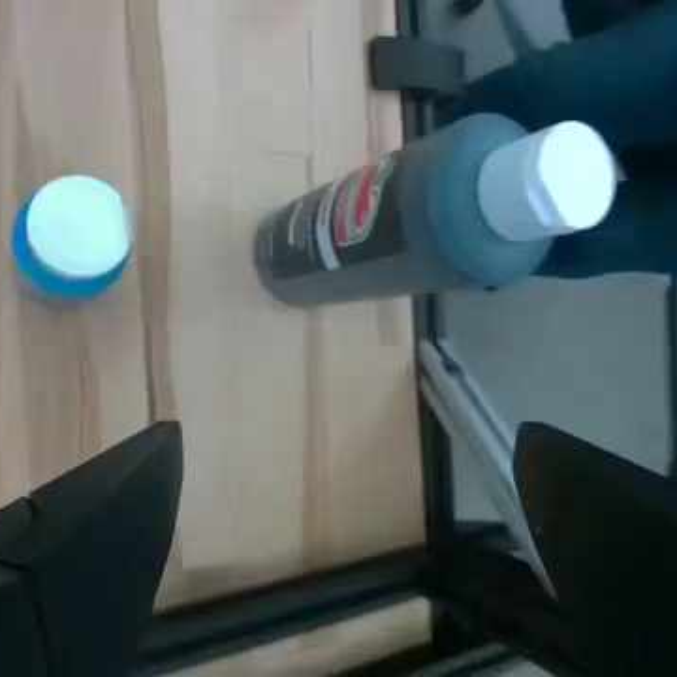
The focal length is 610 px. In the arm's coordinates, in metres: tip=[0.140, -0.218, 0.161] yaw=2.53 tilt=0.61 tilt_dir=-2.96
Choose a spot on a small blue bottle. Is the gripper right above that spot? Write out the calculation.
Small blue bottle: at (74, 237)
Spot straight below the gripper: (157, 413)
Error right in the image ≈ -0.044 m
Error up in the image ≈ 0.050 m
Image right, in the arm's axes = (cos(yaw), sin(yaw)) = (cos(2.53), sin(2.53)) = (-0.819, 0.574)
Image up, in the arm's axes = (-sin(yaw), cos(yaw)) = (-0.574, -0.819)
Move = error right * image right + error up * image up = -0.044 * (-0.819, 0.574) + 0.050 * (-0.574, -0.819) = (0.007, -0.066) m
Goal = tip + move = (0.140, -0.218) + (0.007, -0.066) = (0.147, -0.284) m
Distance to move = sqrt(0.007^2 + (-0.066)^2) = 0.066 m
Lined up (within 0.02 m)? 0.066 >= 0.02, so no
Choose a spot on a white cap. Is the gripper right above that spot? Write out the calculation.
White cap: at (548, 181)
Spot straight below the gripper: (157, 413)
Error right in the image ≈ 0.059 m
Error up in the image ≈ 0.061 m
Image right, in the arm's axes = (cos(yaw), sin(yaw)) = (cos(2.53), sin(2.53)) = (-0.819, 0.574)
Image up, in the arm's axes = (-sin(yaw), cos(yaw)) = (-0.574, -0.819)
Move = error right * image right + error up * image up = 0.059 * (-0.819, 0.574) + 0.061 * (-0.574, -0.819) = (-0.083, -0.016) m
Goal = tip + move = (0.140, -0.218) + (-0.083, -0.016) = (0.057, -0.234) m
Distance to move = sqrt((-0.083)^2 + (-0.016)^2) = 0.085 m
Lined up (within 0.02 m)? 0.085 >= 0.02, so no
